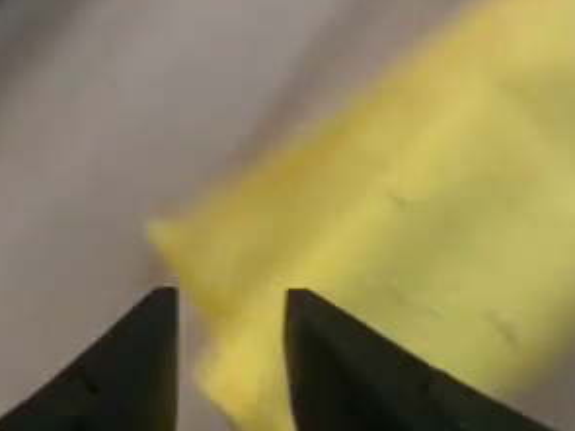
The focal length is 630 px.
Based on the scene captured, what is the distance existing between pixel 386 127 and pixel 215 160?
4.4 cm

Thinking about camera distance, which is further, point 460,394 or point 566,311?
point 566,311

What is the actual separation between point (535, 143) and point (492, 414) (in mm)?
104

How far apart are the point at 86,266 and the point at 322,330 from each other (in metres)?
0.091

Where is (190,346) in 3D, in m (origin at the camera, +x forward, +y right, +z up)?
(0.159, -0.025, -0.033)

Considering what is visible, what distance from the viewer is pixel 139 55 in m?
0.168

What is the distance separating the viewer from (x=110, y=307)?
0.523 ft

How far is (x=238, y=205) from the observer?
0.162 m

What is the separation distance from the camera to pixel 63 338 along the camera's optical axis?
0.517 feet

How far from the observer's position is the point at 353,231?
0.151 metres

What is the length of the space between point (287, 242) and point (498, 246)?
4.8 cm

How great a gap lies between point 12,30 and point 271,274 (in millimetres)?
98

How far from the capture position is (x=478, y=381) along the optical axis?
15.5cm

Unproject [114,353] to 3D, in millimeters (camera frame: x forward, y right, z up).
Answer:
(75, -21, -17)

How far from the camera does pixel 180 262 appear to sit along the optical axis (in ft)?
0.526

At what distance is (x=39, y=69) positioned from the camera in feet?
0.541

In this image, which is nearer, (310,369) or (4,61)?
(310,369)

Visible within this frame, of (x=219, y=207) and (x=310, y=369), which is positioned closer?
(x=310, y=369)

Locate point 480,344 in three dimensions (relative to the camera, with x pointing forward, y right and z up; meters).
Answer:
(0.154, 0.043, -0.030)

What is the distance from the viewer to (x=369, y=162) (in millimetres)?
156

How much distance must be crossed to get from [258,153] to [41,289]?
6.7 centimetres
